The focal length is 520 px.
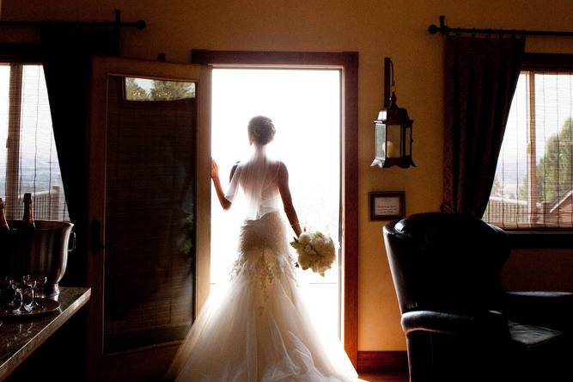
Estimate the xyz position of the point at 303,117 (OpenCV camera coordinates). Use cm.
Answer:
(22, -94, 668)

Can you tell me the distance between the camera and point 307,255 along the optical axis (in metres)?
3.46

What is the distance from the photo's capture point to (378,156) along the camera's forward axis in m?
3.64

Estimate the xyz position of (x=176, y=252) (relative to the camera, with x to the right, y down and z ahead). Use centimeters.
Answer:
(-78, 44, 371)

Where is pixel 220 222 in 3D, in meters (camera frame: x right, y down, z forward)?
(-0.92, 0.44, 7.26)

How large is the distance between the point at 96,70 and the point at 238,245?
1.49m

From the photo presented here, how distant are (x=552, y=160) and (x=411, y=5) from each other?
161 centimetres

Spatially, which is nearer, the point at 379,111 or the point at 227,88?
the point at 379,111

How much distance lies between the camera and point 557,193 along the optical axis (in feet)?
13.1

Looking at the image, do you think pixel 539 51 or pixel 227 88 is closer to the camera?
pixel 539 51

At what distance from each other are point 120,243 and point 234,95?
11.0 ft

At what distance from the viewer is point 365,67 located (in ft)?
12.6

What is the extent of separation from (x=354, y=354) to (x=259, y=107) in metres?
3.68

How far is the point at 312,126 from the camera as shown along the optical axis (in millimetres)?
6680

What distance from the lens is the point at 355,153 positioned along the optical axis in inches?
151

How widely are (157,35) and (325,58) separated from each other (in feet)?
4.01

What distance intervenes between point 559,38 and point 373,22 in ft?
4.69

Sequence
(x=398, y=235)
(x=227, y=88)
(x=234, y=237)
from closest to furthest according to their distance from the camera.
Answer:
(x=398, y=235) < (x=234, y=237) < (x=227, y=88)

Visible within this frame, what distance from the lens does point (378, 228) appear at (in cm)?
389

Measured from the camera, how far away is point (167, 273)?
146 inches

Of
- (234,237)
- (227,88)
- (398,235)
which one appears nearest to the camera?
(398,235)

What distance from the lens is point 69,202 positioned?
358 cm

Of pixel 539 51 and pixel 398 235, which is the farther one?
pixel 539 51
